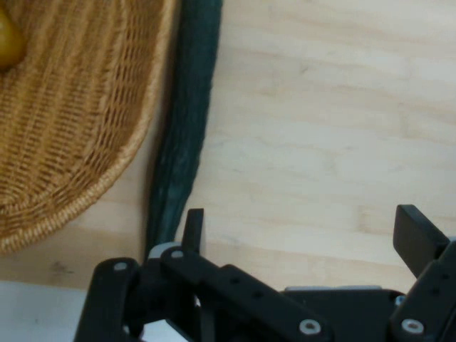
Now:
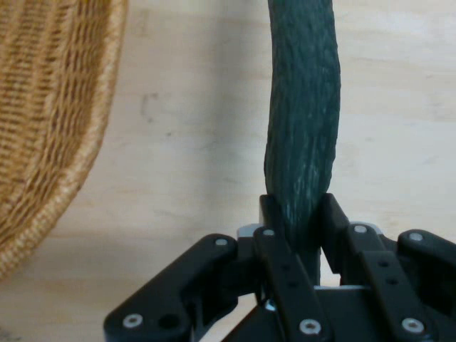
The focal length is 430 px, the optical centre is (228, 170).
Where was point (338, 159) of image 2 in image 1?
[320, 162]
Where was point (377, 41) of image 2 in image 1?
[358, 72]
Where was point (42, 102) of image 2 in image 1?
[97, 102]
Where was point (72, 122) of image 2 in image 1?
[120, 118]
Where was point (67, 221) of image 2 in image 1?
[110, 192]
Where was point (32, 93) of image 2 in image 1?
[90, 94]
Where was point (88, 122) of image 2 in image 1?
[139, 116]
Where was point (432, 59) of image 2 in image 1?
[402, 89]
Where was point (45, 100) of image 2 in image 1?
[100, 100]
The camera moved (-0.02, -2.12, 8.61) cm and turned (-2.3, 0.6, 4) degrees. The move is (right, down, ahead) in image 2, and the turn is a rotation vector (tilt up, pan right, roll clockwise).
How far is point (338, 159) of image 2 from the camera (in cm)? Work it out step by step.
Same point in image 1: (320, 162)
Lens distortion: small
With the camera's turn undone = (320, 162) rotated by (2.3, -0.6, -4) degrees = (314, 139)
Disparity in x = 314 - 338 = -24 px
Pixels from centre = 314 - 228 = 86 px
Depth = (focal length · move right - pixels from centre · move ahead) / disparity = (430 · (-0.02) - 86 · 8.61) / (-24) = (-8.6 - 740.46) / (-24) = -749.06 / (-24) = 31.2 cm
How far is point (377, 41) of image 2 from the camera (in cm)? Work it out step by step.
Same point in image 1: (358, 72)
Lens distortion: small
With the camera's turn undone = (358, 72) rotated by (2.3, -0.6, -4) degrees = (347, 45)
Disparity in x = 347 - 377 = -30 px
Pixels from centre = 347 - 228 = 119 px
Depth = (focal length · move right - pixels from centre · move ahead) / disparity = (430 · (-0.02) - 119 · 8.61) / (-30) = (-8.6 - 1024.59) / (-30) = -1033.19 / (-30) = 34.4 cm
